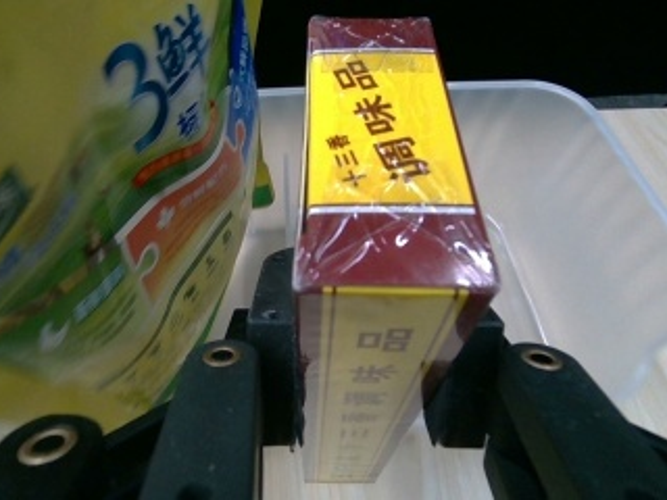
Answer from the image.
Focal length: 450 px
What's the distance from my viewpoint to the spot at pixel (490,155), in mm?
261mm
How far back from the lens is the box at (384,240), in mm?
55mm
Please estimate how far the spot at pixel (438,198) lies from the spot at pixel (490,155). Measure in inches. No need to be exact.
9in
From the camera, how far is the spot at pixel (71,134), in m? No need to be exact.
0.08m
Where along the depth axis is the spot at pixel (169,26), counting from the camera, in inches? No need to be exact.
4in
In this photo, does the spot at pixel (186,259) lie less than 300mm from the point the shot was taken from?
yes
